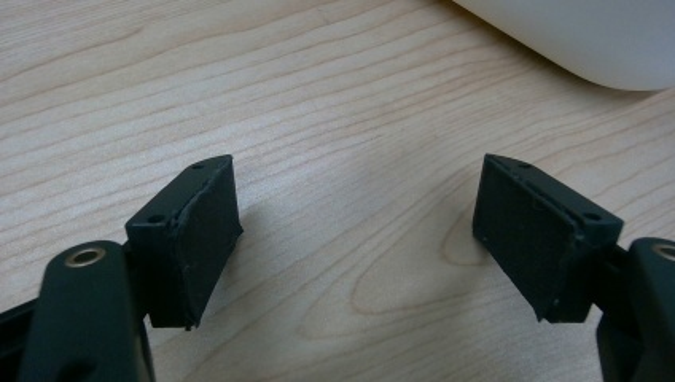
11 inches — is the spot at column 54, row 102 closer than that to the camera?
Yes.

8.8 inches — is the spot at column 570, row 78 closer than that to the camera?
Yes.

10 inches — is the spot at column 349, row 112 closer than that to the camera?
Yes.

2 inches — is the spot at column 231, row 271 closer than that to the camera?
No.

